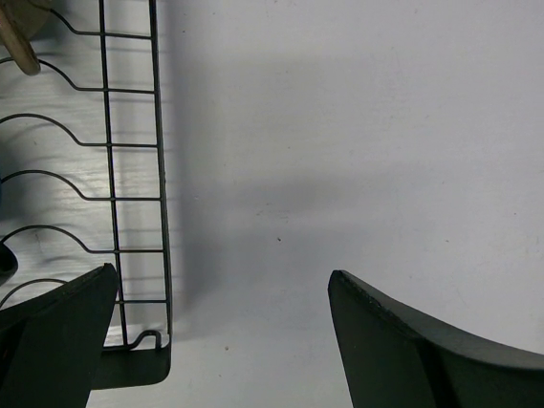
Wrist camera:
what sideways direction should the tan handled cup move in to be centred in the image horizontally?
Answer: right
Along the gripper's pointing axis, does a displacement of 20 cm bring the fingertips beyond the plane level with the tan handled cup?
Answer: yes
